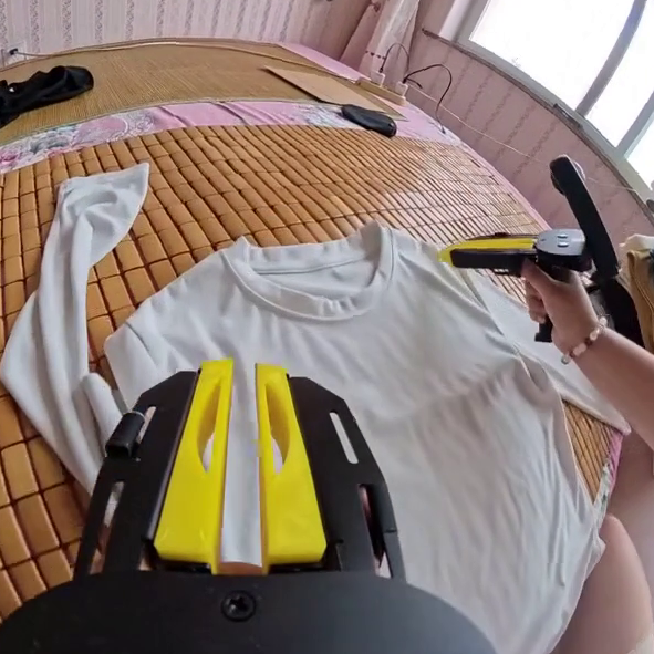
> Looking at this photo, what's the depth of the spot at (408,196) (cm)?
51.6 centimetres
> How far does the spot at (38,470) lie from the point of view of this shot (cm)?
12.8 centimetres
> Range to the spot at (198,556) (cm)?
5.0 centimetres
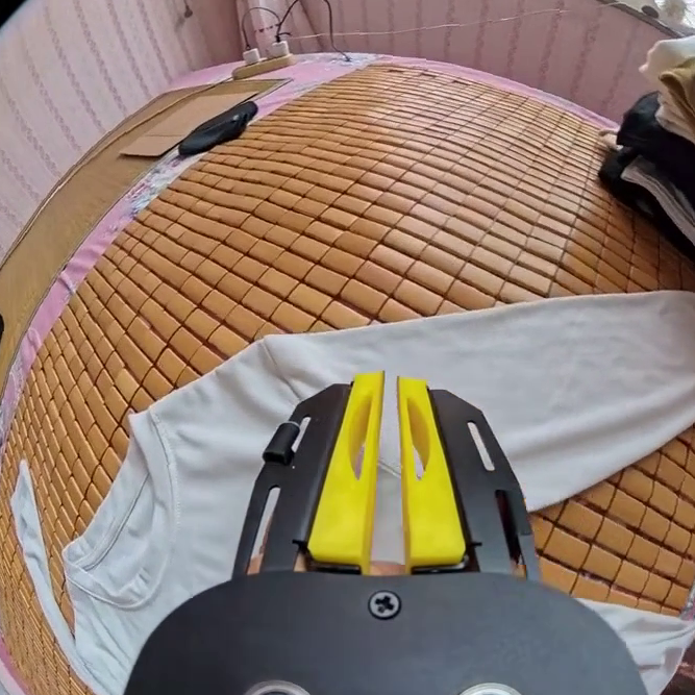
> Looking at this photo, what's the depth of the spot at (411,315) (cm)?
22.0 centimetres
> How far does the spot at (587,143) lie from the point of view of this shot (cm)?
31.0 centimetres
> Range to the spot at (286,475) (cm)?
7.7 centimetres
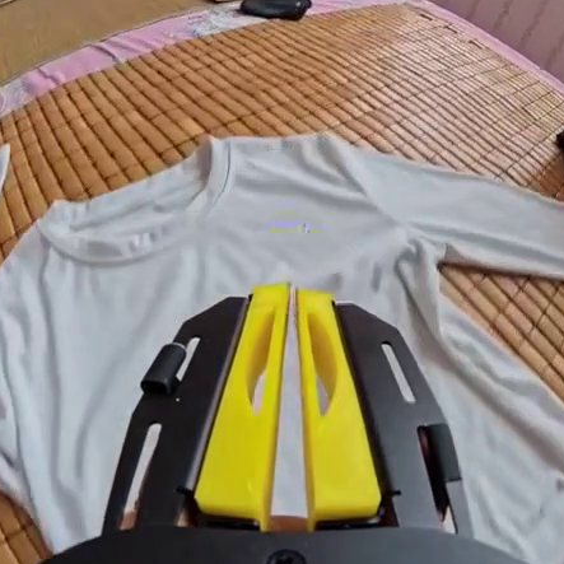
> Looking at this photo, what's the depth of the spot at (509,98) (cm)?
54.6 centimetres
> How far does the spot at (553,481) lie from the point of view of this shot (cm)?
23.0 centimetres
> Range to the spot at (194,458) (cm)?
6.7 centimetres
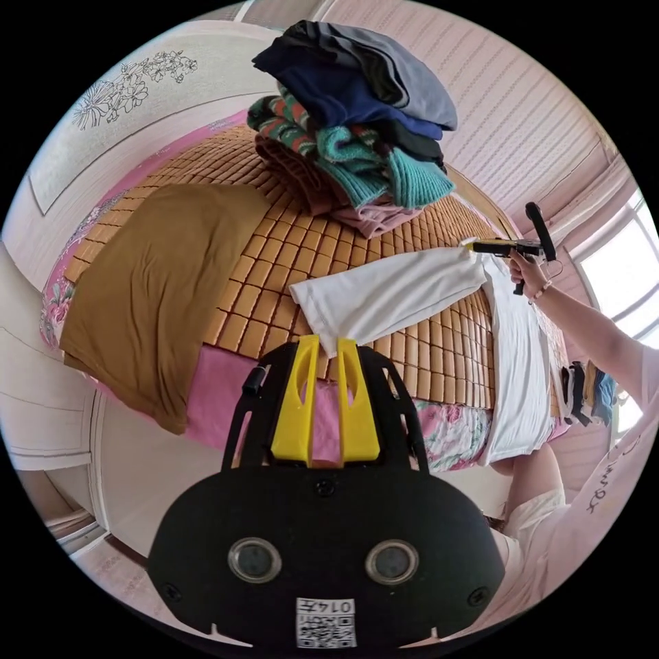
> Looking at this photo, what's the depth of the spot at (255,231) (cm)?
23.1 centimetres
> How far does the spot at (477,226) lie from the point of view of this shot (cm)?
54.5 centimetres
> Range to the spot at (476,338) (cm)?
29.7 centimetres
